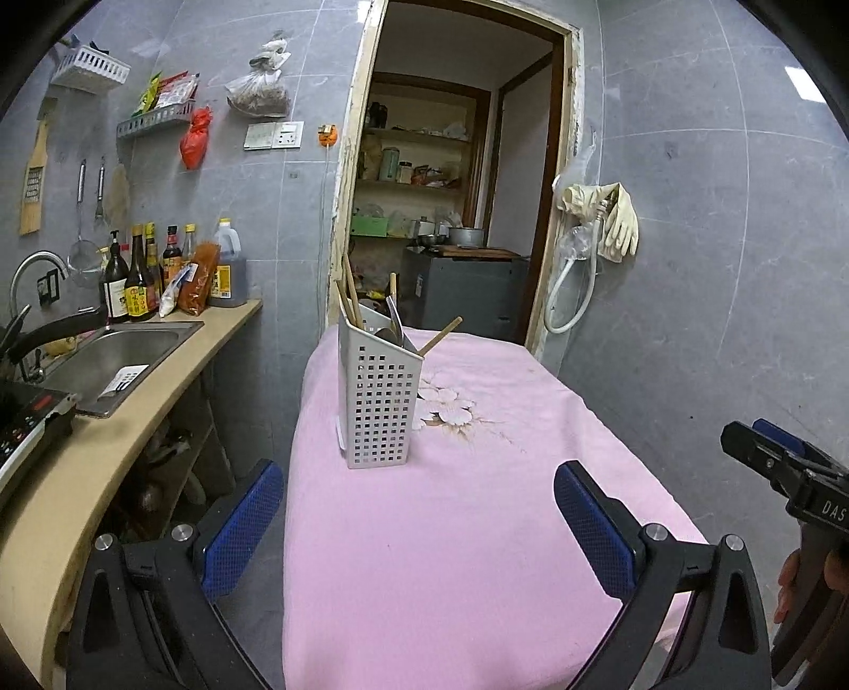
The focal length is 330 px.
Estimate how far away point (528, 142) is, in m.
1.341
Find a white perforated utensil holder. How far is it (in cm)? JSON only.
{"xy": [378, 374], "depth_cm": 30.4}
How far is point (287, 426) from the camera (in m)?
1.090
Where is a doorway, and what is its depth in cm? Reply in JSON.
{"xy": [508, 175], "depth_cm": 161.2}
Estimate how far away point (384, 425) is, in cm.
33.5
